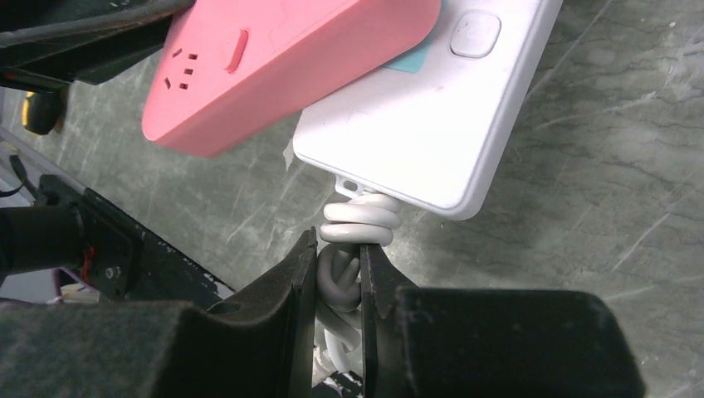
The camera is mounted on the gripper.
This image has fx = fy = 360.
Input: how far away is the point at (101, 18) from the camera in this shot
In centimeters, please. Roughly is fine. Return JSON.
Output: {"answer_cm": 14}
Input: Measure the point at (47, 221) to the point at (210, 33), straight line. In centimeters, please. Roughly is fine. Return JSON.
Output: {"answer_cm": 31}
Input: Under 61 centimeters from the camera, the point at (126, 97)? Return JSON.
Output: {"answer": true}
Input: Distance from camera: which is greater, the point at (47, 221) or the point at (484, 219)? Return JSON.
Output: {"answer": "point at (47, 221)"}
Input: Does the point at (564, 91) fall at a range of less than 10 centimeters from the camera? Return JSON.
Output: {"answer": false}
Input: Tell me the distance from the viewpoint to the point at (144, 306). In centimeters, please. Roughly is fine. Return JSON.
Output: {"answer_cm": 3}
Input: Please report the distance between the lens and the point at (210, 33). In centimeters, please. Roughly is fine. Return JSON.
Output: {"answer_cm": 14}
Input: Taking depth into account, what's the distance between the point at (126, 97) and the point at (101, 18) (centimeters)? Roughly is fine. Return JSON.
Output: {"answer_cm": 23}
